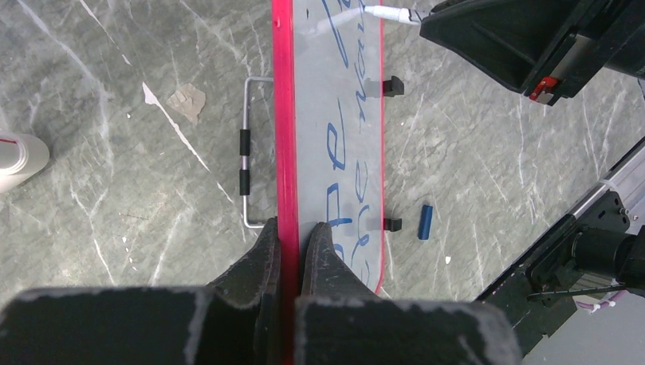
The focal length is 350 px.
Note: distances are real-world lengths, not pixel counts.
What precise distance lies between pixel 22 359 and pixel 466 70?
0.480 metres

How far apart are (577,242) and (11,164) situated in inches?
25.17

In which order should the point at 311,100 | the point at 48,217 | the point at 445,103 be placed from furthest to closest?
the point at 445,103 > the point at 48,217 > the point at 311,100

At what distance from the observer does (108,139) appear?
1.014ft

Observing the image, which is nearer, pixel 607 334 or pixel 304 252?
pixel 304 252

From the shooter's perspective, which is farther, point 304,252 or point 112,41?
point 112,41

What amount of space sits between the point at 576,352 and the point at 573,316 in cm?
5.7

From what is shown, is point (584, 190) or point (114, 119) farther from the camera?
point (584, 190)

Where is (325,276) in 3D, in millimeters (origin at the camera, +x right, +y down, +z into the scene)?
(1, 23, 85)

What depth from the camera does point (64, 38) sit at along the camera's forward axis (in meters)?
0.295

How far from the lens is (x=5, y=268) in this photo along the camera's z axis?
28.8cm

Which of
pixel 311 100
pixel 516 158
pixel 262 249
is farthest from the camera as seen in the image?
pixel 516 158

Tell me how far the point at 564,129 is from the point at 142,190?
0.550 metres

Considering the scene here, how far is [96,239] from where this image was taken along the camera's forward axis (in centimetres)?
30.9

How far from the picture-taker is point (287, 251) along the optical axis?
0.346 ft

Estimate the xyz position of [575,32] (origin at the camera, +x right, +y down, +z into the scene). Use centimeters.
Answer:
(12.9, -7.7, 17.8)

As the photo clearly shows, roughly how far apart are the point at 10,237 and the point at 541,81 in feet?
1.386

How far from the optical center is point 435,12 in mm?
233

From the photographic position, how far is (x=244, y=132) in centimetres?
34.3

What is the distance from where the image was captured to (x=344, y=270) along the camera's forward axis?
89 mm

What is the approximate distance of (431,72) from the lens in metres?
0.418

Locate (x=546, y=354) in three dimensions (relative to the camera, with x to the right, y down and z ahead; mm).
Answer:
(325, 249, 496)

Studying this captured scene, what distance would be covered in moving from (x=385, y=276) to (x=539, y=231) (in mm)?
246
